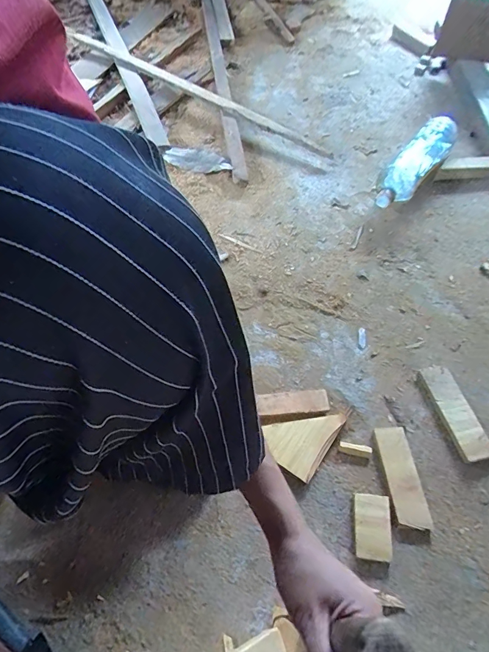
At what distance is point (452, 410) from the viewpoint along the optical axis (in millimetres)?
556

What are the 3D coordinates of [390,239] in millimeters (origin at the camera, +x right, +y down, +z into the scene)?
(284, -168, 764)

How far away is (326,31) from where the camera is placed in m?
1.348

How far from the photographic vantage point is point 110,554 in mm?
460

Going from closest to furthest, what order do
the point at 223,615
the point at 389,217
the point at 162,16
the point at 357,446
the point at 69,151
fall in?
the point at 69,151, the point at 223,615, the point at 357,446, the point at 389,217, the point at 162,16

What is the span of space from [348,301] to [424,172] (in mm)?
389

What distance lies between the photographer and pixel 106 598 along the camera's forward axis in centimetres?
43.4

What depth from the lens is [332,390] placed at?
1.897 ft

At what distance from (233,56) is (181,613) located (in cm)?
138.4

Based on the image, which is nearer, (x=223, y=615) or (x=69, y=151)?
(x=69, y=151)

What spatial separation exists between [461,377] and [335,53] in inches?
47.54

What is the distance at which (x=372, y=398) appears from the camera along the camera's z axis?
0.573 metres

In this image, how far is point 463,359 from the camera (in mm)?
613

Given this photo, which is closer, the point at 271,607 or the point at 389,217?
the point at 271,607

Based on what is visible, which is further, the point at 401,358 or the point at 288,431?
the point at 401,358

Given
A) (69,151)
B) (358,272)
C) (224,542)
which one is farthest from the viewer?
(358,272)

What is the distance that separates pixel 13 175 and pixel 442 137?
38.50 inches

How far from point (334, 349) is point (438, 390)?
0.160 meters

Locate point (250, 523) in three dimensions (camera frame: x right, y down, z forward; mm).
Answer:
(7, 240, 478)

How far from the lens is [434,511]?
49.1 cm

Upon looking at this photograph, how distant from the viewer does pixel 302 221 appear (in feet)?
2.659

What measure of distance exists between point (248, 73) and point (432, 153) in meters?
0.618

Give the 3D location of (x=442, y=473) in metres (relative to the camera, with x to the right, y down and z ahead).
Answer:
(0.259, 0.194, 0.515)
